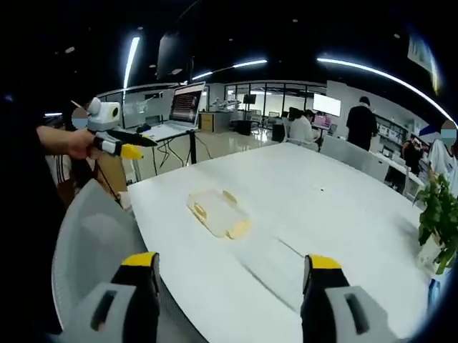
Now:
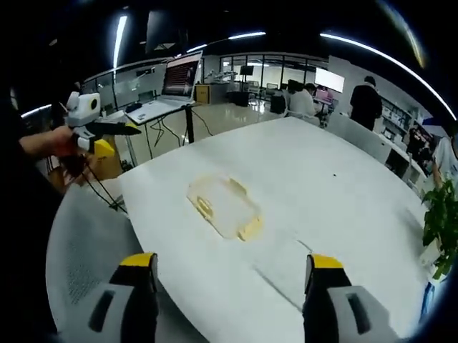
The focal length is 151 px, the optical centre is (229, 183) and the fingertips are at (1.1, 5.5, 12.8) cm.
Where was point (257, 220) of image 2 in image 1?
[245, 223]
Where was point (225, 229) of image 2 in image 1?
[216, 229]
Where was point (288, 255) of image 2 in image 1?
[273, 252]
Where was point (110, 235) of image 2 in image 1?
[116, 235]
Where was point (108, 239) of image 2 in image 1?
[114, 239]
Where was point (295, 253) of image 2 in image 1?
[279, 251]
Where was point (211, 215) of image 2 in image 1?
[205, 218]
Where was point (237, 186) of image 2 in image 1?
[229, 197]
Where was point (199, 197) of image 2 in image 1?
[195, 203]
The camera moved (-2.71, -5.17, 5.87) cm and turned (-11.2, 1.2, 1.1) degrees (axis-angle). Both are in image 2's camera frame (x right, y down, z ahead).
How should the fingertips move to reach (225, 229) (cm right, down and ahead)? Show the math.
In image 1: (216, 229)
Lens distortion: small
Corrected for the turn = (216, 229) rotated by (11.2, -1.2, -1.1) degrees = (214, 199)
Parallax in y = 199 − 229 = -30 px
Pixels from centre = 199 − 183 = 16 px
Depth = (focal length × move down − pixels from centre × move ahead) ÷ parallax = (151 × (-5.17) − 16 × 5.87) ÷ (-30) = (-780.67 − 93.92) ÷ (-30) = -874.59 ÷ (-30) = 29.2 cm
Right of the camera ≈ -0.8 cm
Down from the camera ≈ 9.2 cm
Offset = (right, down, depth) − fingertips = (-0.8, 9.2, 29.2) − (1.1, 5.5, 12.8) = (-1.9, 3.7, 16.4) cm
Between the fingers? no
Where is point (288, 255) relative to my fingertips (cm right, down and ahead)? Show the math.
In image 1: (273, 252)
Lens distortion: too large to triangulate
Depth ≈ 25.1 cm
Right of the camera ≈ 11.2 cm
Down from the camera ≈ 13.9 cm
Offset = (right, down, depth) − fingertips = (11.2, 13.9, 25.1) − (1.1, 5.5, 12.8) = (10.1, 8.4, 12.3) cm
Between the fingers? no
